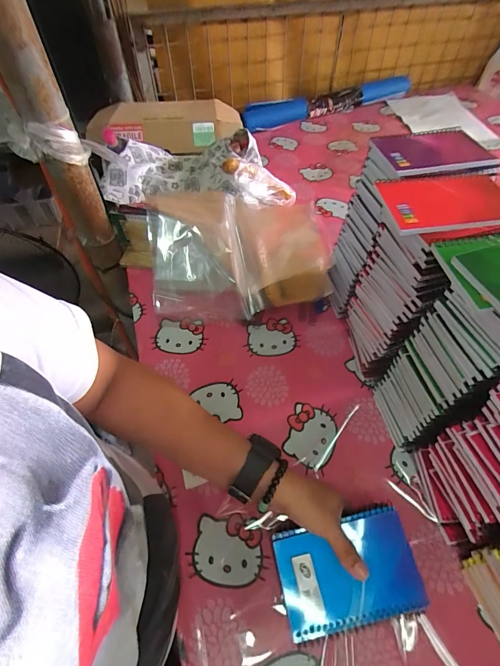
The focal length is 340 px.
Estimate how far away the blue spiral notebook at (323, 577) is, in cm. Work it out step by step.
Edge pixels: (281, 589), (413, 554)
Actual size ≈ 13.3 cm
Size in the image = √((413 - 281)² + (589 - 554)²) = 137 px
Distance = focal length × actual size / size in the image = 340 × 13.3 / 137 = 33.0 cm
